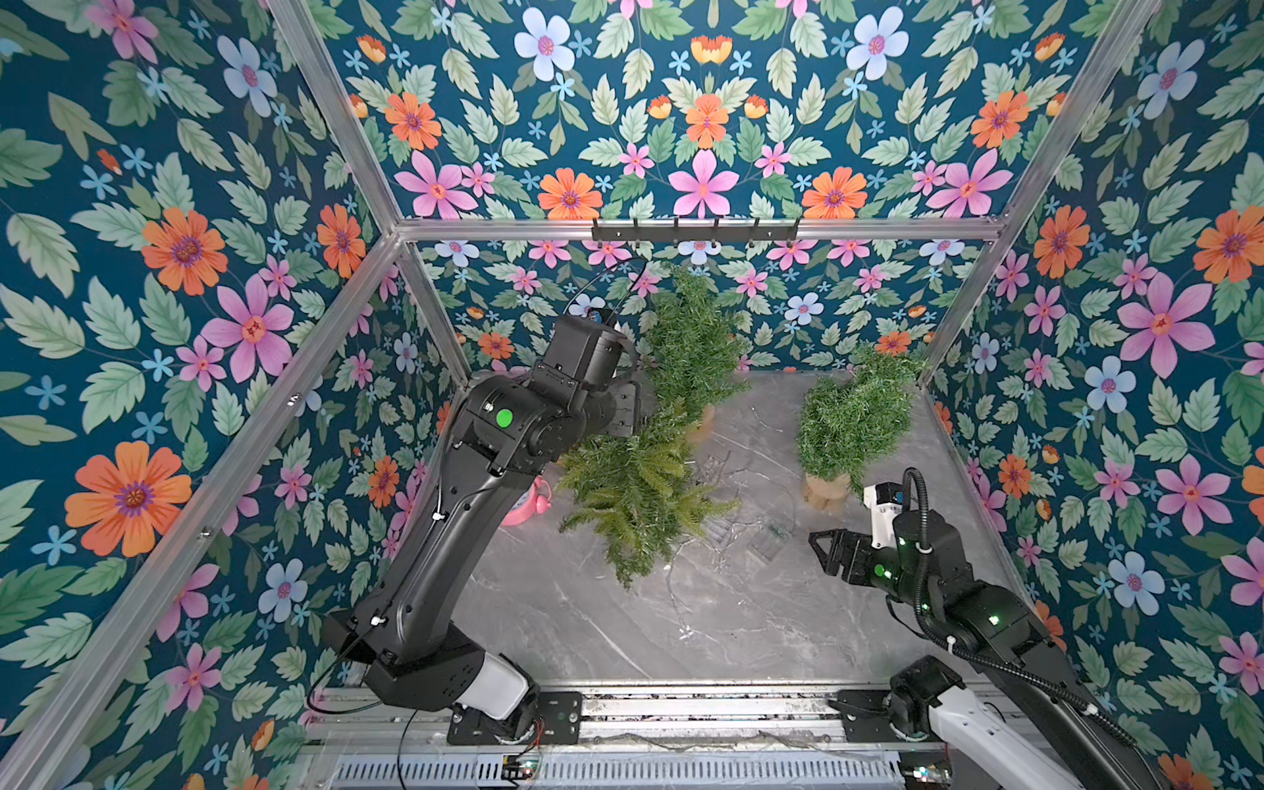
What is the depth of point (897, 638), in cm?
84.0
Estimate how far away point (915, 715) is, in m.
0.658
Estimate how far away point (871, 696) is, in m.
0.767
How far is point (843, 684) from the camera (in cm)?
80.4
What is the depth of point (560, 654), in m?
0.820
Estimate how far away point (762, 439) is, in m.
1.104
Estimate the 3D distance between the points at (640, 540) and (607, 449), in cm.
15.3
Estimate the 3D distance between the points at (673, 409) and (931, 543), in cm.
36.9
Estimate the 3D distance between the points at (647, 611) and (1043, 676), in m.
0.570
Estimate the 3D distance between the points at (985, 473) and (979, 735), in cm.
62.2
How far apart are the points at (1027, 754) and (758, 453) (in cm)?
64.3
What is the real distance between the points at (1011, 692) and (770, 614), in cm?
40.8
